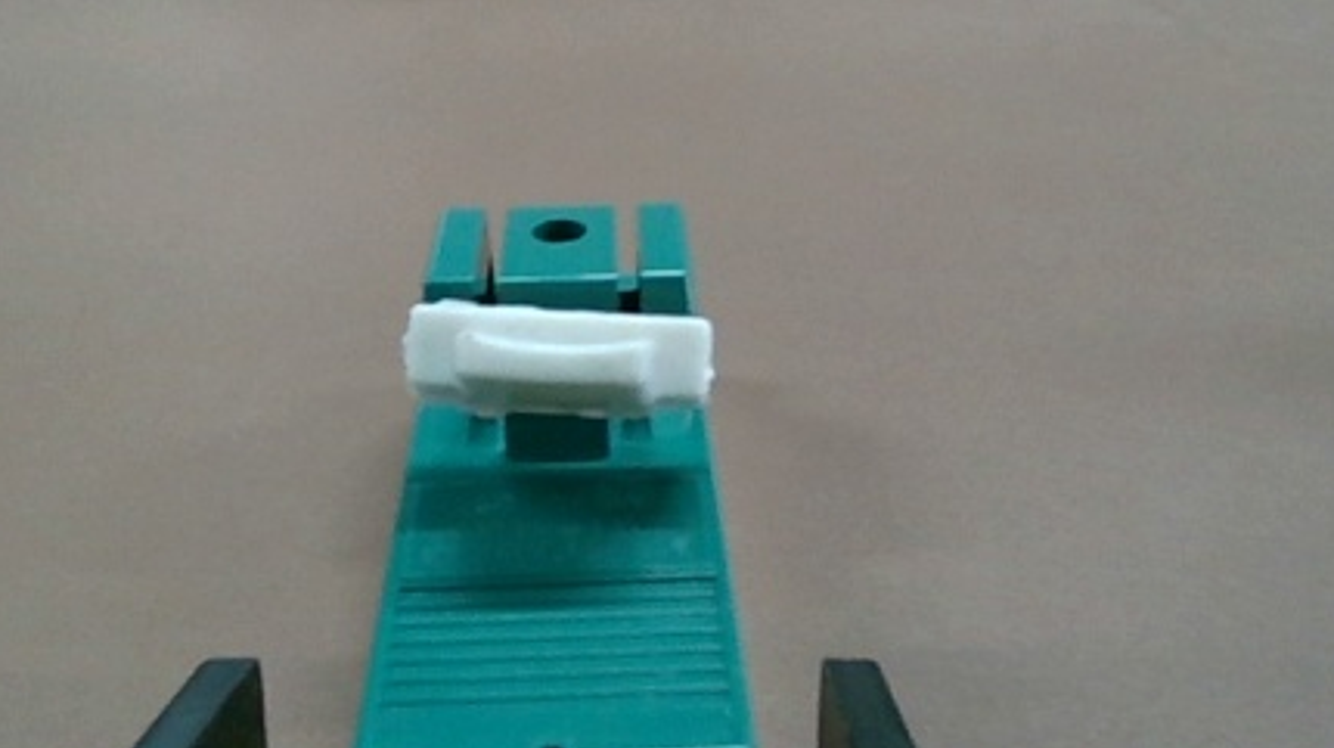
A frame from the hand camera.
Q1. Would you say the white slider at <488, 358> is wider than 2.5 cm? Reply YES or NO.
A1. NO.

